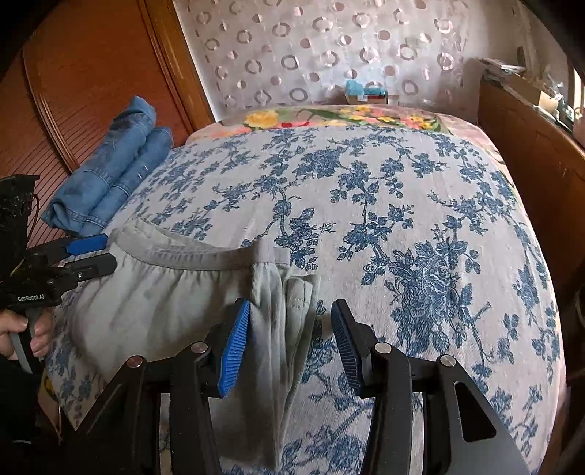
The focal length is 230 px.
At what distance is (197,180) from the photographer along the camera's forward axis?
284 millimetres

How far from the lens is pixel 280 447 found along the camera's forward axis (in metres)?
0.095

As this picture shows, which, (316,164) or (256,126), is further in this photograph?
(256,126)

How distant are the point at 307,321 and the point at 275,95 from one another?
206.9cm

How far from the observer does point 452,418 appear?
4.3cm

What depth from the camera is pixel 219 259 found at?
0.162m

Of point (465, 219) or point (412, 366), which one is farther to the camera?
point (465, 219)

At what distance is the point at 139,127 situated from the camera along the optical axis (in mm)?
304

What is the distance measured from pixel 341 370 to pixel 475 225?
16.0 centimetres

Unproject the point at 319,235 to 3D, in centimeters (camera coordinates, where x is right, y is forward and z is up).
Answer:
(2.4, 17.7, 1.6)

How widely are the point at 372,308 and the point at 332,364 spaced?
4.1cm

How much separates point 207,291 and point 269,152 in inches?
8.24

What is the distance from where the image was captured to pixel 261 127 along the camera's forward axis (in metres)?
0.990

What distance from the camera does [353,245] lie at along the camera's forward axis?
165mm

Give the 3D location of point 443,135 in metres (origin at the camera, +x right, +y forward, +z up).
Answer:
(0.220, 0.244, 0.171)

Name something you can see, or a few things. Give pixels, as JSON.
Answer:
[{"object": "wooden wardrobe", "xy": [72, 91]}]

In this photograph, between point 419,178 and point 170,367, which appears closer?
point 170,367

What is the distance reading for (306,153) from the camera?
26.4 cm
